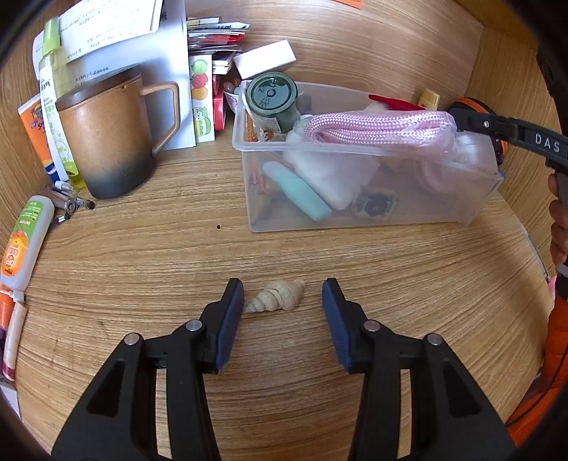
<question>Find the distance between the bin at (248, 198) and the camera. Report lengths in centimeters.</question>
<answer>The depth is 13.0 cm.</answer>
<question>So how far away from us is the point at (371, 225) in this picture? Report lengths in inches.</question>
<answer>6.8 in from the camera.</answer>
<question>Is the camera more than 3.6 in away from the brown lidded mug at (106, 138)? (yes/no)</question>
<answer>Yes.</answer>
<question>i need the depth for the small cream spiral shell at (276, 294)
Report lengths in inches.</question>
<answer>The depth is 4.9 in.</answer>
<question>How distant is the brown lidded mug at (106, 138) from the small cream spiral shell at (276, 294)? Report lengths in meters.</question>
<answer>About 0.179 m, straight-line.</answer>
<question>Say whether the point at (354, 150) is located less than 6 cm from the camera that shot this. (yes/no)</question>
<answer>No.</answer>
